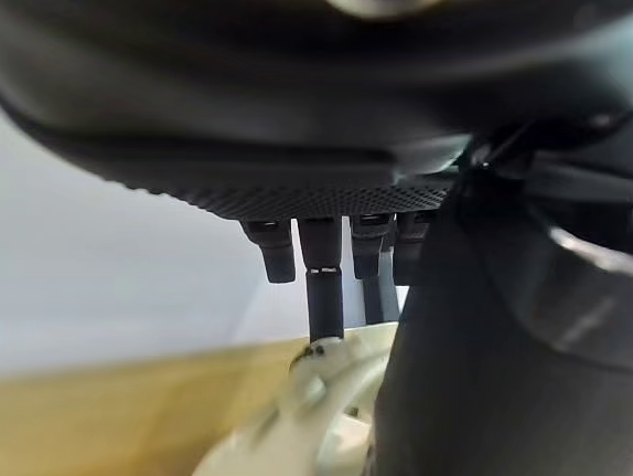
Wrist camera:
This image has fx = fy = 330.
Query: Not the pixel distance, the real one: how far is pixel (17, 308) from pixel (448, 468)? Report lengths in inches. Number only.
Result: 7.3
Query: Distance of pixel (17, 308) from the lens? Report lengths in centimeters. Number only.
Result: 15.9
